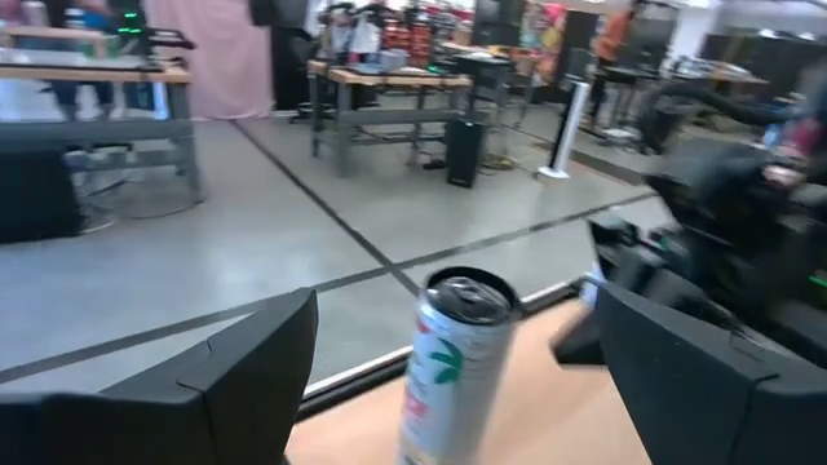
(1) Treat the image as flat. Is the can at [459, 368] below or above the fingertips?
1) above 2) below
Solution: 2)
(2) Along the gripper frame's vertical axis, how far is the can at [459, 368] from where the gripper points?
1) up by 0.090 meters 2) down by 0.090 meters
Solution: 2)
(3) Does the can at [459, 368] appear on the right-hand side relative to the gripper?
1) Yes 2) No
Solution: 1)
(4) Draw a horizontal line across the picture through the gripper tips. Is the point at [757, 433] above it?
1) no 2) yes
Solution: 1)
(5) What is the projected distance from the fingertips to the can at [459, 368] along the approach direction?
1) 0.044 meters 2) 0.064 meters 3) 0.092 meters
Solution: 3)
